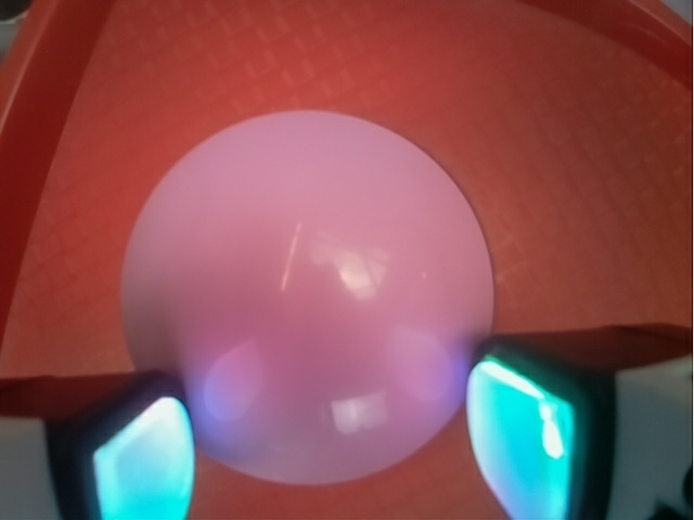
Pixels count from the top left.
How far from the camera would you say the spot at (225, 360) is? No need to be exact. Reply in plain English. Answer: The spot at (225, 360) lies at roughly 88 millimeters from the camera.
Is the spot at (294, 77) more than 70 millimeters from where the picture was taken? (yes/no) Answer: Yes.
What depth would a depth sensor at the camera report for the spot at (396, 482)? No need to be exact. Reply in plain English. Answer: Relative to the camera, the spot at (396, 482) sits at a depth of 94 millimeters.
